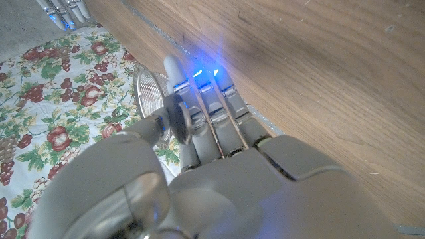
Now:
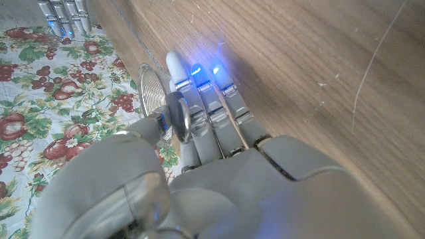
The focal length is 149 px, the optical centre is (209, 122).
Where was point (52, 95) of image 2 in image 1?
[80, 104]
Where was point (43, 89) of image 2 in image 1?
[71, 100]
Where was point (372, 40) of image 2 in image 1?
out of view
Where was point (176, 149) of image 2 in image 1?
hidden
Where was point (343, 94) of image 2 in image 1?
out of view
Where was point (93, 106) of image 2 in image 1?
[118, 104]
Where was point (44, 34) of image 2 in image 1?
[55, 48]
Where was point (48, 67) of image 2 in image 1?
[68, 78]
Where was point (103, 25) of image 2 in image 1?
[103, 22]
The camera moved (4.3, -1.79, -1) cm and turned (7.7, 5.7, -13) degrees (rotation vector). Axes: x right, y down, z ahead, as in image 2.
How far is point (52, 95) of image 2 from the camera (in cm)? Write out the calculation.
In image 1: (80, 104)
Lens distortion: small
Corrected for the turn = (80, 104) rotated by (-7.7, -5.7, 13) degrees = (61, 91)
Shift in x = 61 − 52 = 9 px, too small to triangulate
Depth by eye ≈ 53.6 cm
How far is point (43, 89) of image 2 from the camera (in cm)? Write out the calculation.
In image 1: (71, 100)
Lens distortion: small
Corrected for the turn = (71, 100) rotated by (-7.7, -5.7, 13) degrees = (52, 84)
Shift in x = 52 − 43 = 9 px, too small to triangulate
Depth by eye ≈ 54.0 cm
